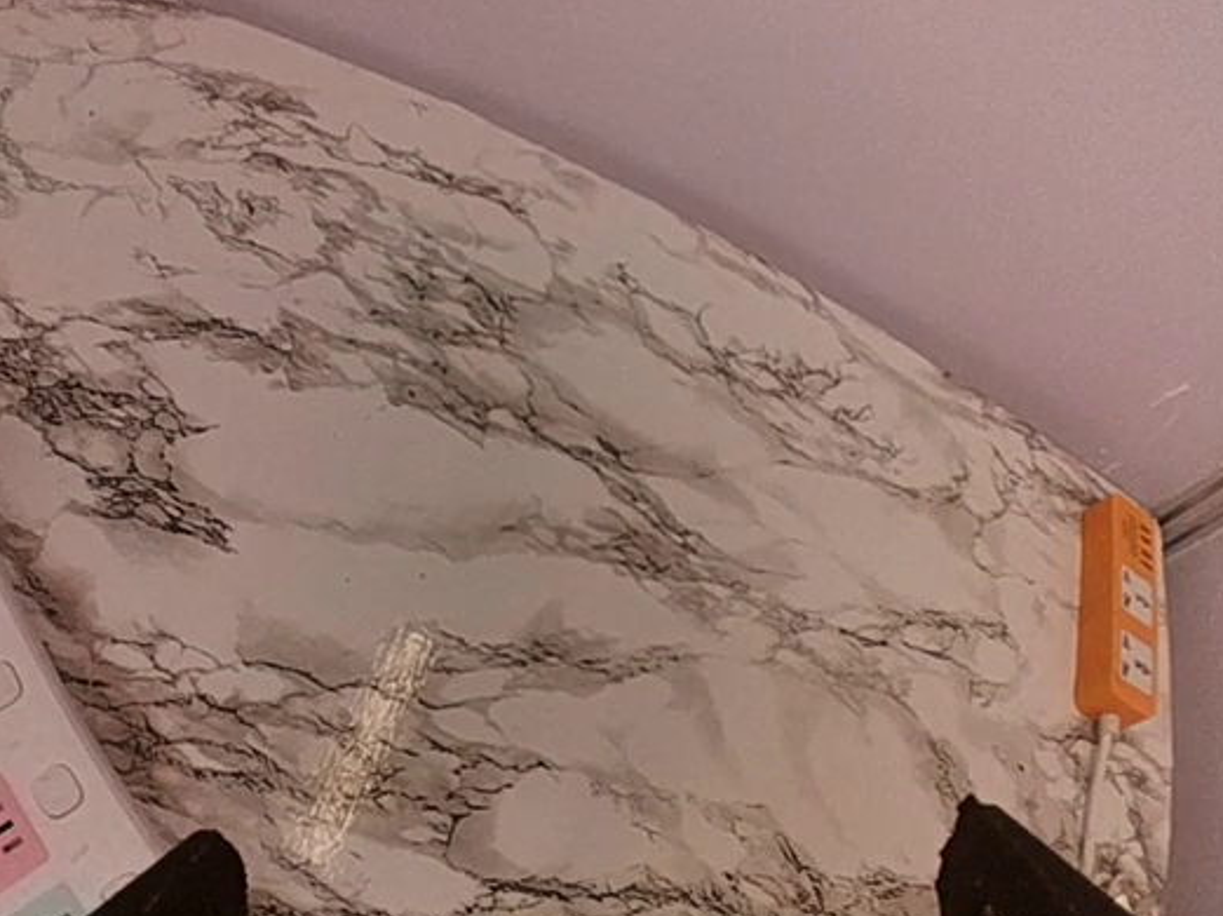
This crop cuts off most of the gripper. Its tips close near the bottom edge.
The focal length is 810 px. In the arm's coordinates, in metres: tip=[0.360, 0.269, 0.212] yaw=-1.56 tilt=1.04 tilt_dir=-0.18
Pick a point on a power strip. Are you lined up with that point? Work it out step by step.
Power strip: pixel (19, 820)
Where the gripper would land, going straight down: (405, 907)
Offset right in the picture ≈ -0.133 m
Offset up in the picture ≈ 0.008 m
Picture right, in the arm's axes = (cos(yaw), sin(yaw)) = (cos(-1.56), sin(-1.56)) = (0.011, -1.000)
Picture up, in the arm's axes = (-sin(yaw), cos(yaw)) = (1.000, 0.011)
Move = offset right × picture right + offset up × picture up = -0.133 × (0.011, -1.000) + 0.008 × (1.000, 0.011) = (0.007, 0.133) m
Goal = tip + move = (0.360, 0.269) + (0.007, 0.133) = (0.367, 0.402) m
Distance to move = √(0.007² + 0.133²) = 0.133 m
Lined up (within 0.02 m)? 0.133 ≥ 0.02, so no
